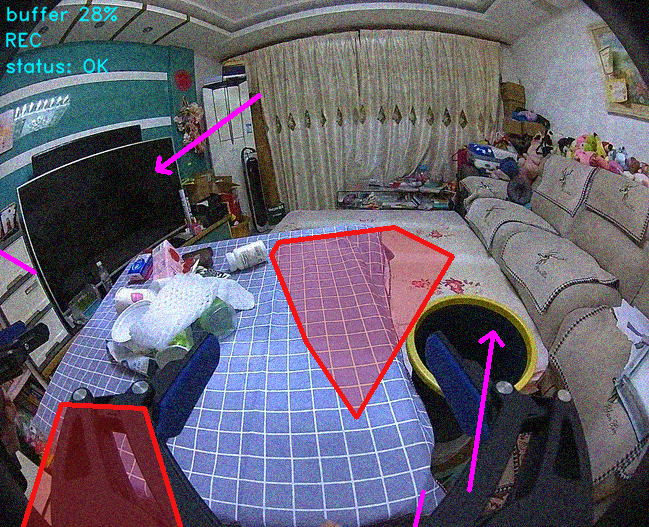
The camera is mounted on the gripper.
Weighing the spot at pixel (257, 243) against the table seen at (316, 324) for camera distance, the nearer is the table seen at (316, 324).
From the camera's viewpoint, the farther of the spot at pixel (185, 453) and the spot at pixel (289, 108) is the spot at pixel (289, 108).
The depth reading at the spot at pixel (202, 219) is 2006 mm.
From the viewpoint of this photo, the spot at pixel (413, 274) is 1360 mm away.
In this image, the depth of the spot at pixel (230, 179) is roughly 2355 mm.
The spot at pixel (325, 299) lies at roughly 387 mm from the camera.
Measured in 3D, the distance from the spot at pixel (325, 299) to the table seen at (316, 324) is 58 mm.
